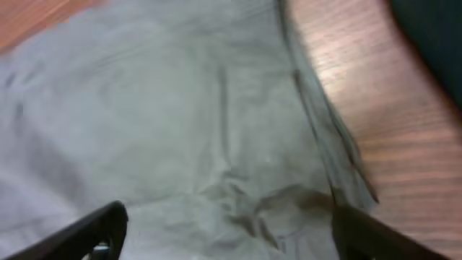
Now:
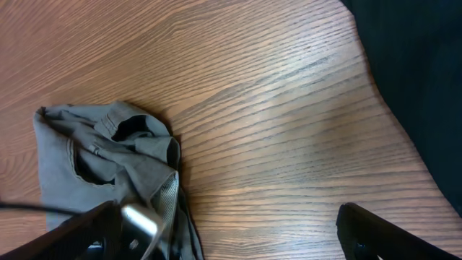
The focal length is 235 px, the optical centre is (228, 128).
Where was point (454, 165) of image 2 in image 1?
out of view
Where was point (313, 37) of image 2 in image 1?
out of view
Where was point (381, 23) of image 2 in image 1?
out of view
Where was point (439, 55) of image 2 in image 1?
out of view
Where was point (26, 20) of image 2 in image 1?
out of view
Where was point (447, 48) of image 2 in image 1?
out of view
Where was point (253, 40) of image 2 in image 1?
out of view
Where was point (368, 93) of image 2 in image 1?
[377, 28]
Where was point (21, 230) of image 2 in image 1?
out of view
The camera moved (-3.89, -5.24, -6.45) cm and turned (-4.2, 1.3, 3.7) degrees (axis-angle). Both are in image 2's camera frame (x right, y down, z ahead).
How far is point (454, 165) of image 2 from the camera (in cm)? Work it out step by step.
Same point in image 1: out of view, so can't triangulate
Depth by eye ≈ 19.0 cm
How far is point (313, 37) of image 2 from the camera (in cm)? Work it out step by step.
Same point in image 1: out of view, so can't triangulate
Depth by eye ≈ 22.6 cm
